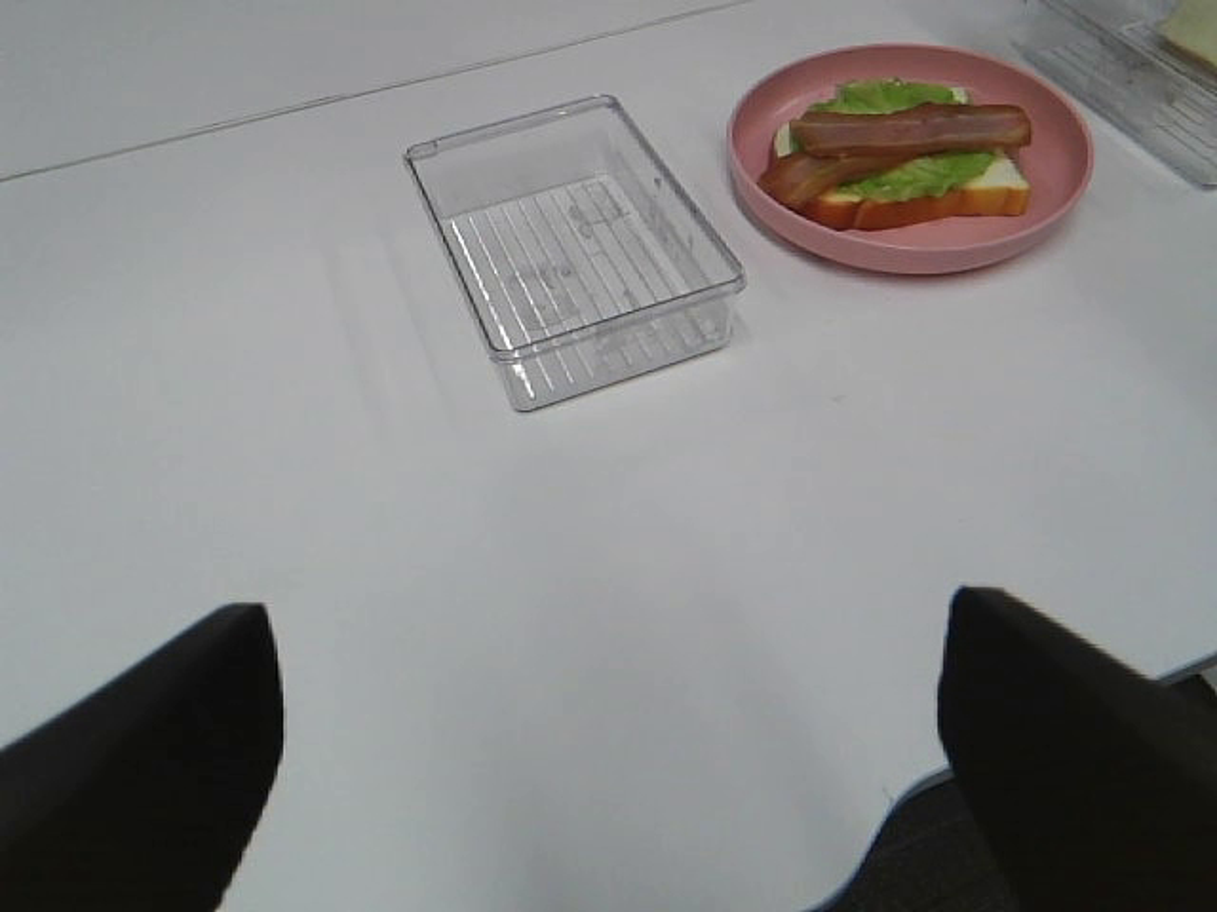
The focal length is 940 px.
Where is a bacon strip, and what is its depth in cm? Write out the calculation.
Pixel: (927, 128)
Endpoints: (796, 138), (1029, 123)
Apparent span = √((1029 − 796)² + (138 − 123)²) = 233 px
Physical span ≈ 13.6 cm
Distance = focal length × physical span ÷ apparent span = 940 × 13.6 ÷ 233 = 54.9 cm
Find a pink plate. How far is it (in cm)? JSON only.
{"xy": [1058, 160], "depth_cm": 56.2}
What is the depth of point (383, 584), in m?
0.416
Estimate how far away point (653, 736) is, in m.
0.364
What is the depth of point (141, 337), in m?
0.530
